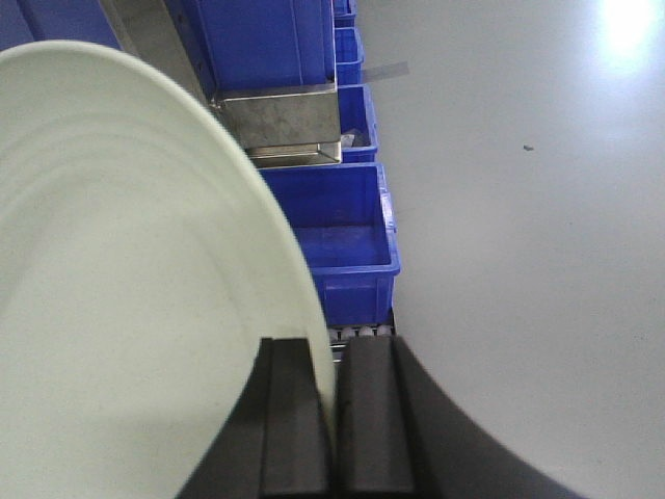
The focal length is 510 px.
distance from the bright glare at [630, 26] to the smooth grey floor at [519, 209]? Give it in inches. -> Approximately 50.9 inches
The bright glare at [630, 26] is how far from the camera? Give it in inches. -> Approximately 85.9 inches
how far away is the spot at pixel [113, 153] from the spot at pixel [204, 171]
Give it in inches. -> Approximately 1.4 inches
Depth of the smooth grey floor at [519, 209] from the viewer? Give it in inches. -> Approximately 58.3 inches
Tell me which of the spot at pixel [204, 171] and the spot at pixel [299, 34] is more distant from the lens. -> The spot at pixel [299, 34]
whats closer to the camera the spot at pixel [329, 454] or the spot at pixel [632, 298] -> The spot at pixel [329, 454]
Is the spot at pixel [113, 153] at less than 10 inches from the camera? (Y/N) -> Y
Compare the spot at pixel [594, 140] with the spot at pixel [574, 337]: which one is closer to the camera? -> The spot at pixel [574, 337]
